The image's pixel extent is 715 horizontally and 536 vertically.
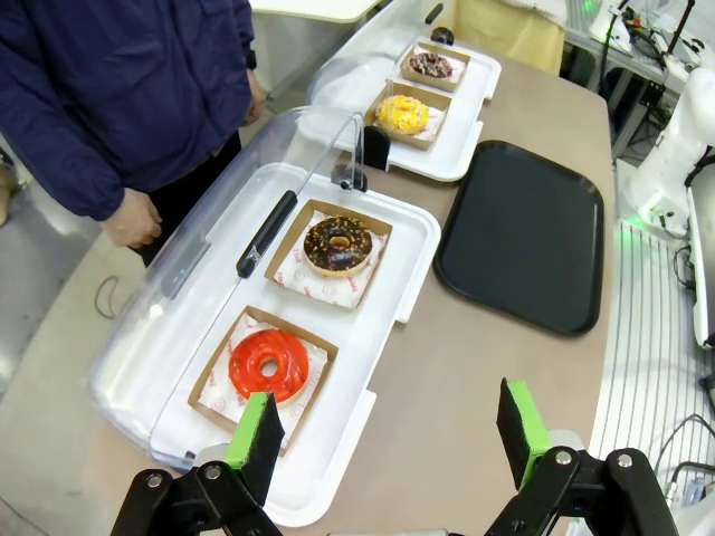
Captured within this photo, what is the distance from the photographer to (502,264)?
578 millimetres

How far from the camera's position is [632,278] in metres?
0.715

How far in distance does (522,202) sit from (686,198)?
0.476 metres

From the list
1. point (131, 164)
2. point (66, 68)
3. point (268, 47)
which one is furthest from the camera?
point (268, 47)

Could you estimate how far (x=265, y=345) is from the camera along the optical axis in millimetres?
460

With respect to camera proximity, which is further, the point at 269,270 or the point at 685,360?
the point at 685,360

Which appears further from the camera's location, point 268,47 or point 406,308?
point 268,47

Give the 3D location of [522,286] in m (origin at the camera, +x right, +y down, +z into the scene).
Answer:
(0.241, 0.018, 0.559)

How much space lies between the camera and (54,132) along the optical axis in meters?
0.417

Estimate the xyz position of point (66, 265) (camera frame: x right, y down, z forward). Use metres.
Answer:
(-1.303, -0.040, 1.487)

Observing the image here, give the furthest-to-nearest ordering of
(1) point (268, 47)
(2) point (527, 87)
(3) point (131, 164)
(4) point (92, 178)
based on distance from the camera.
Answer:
(1) point (268, 47)
(2) point (527, 87)
(3) point (131, 164)
(4) point (92, 178)

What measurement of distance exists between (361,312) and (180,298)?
0.248 metres

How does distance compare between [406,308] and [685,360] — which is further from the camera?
[685,360]

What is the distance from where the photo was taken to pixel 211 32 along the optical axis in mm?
546

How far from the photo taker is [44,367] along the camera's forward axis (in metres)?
1.257

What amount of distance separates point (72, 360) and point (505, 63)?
5.823ft

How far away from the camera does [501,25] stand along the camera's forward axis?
121.1cm

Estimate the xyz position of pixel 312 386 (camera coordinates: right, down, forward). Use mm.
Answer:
(-54, 135, 469)

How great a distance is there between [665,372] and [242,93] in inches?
38.00

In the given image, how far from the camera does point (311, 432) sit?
444mm

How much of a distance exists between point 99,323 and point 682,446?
1.831 m

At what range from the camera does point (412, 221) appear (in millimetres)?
588

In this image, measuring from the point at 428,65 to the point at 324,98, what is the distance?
1.089ft
